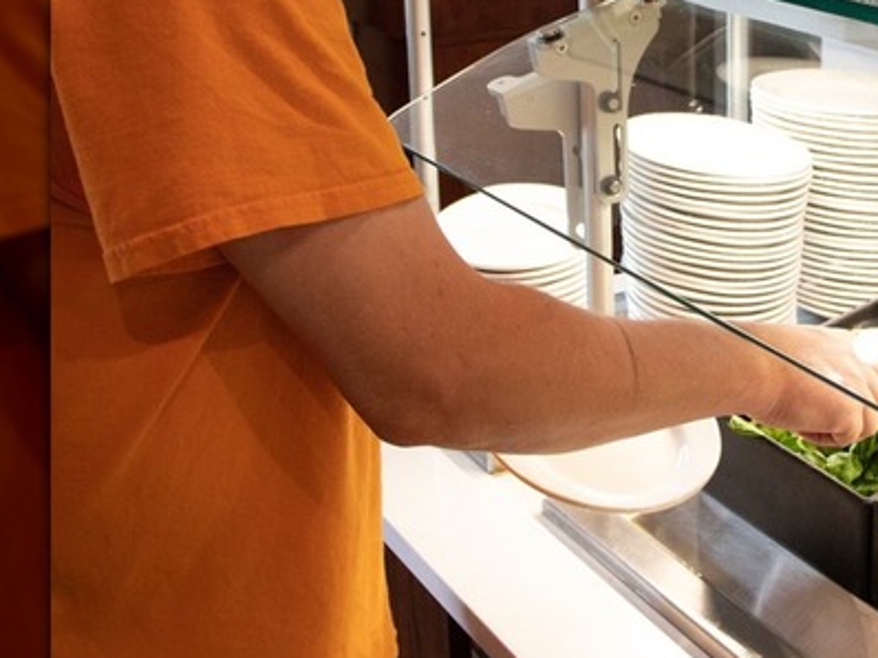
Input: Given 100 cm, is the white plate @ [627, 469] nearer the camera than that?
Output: no
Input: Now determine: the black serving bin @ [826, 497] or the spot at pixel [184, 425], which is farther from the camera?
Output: the black serving bin @ [826, 497]
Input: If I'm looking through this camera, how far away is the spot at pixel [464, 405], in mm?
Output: about 1689 mm
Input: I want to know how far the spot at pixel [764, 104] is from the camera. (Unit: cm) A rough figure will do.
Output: about 213 cm
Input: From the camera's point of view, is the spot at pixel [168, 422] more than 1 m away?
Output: yes
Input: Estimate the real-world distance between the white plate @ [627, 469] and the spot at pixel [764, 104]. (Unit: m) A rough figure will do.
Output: about 0.35 m
